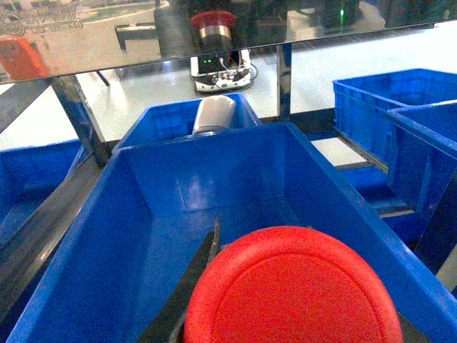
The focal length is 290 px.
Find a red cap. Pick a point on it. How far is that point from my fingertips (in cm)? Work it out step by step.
Where the fingertips would meet: pixel (259, 242), depth ≈ 10.0 cm
Red cap: pixel (293, 289), depth ≈ 6.0 cm
Forward = object depth - fingertip depth = 6.0 - 10.0 = -4.0 cm
Right of the fingertips ≈ 0.4 cm
Down from the fingertips ≈ 0.1 cm
Total distance = sqrt(forward^2 + right^2 + down^2) = sqrt((-4.0)^2 + 0.4^2 + 0.1^2) = 4.0 cm
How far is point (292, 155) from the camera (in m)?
0.543
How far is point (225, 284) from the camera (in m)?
0.067
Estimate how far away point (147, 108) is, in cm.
94.9
